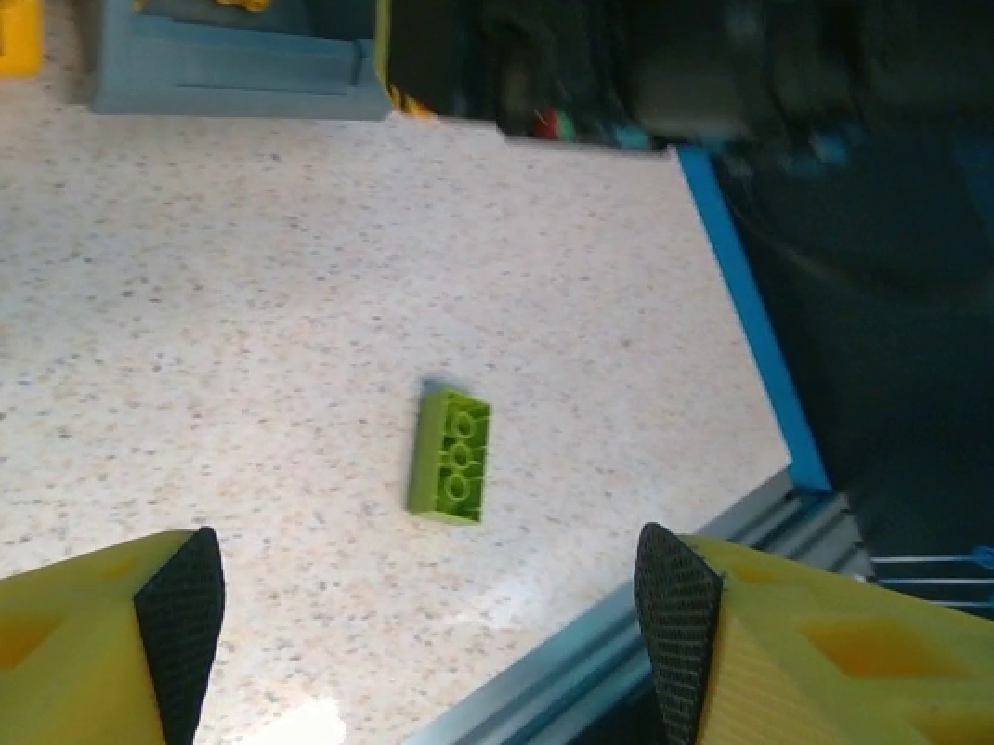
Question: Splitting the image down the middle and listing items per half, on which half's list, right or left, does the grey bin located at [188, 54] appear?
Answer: left

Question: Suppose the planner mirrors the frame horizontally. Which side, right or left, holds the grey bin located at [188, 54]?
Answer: right

